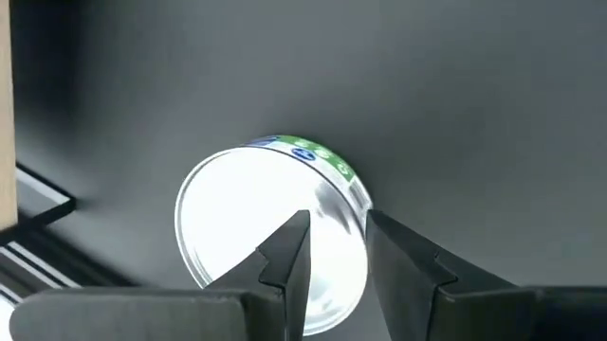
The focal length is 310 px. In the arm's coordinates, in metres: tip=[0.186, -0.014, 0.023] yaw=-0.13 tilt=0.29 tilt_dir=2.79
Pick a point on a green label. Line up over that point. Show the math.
Green label: pixel (300, 142)
Spot straight below the gripper: (338, 219)
Gap right in the image ≈ -0.019 m
Gap up in the image ≈ 0.026 m
Image right, in the arm's axes = (cos(yaw), sin(yaw)) = (cos(-0.13), sin(-0.13)) = (0.992, -0.130)
Image up, in the arm's axes = (-sin(yaw), cos(yaw)) = (0.130, 0.992)
Move = gap right * image right + gap up * image up = -0.019 * (0.992, -0.130) + 0.026 * (0.130, 0.992) = (-0.015, 0.028) m
New position = tip + move = (0.186, -0.014) + (-0.015, 0.028) = (0.171, 0.014) m
Distance to move = sqrt((-0.015)^2 + 0.028^2) = 0.032 m
Lined up before the move (within 0.02 m)? 0.032 >= 0.02, so no
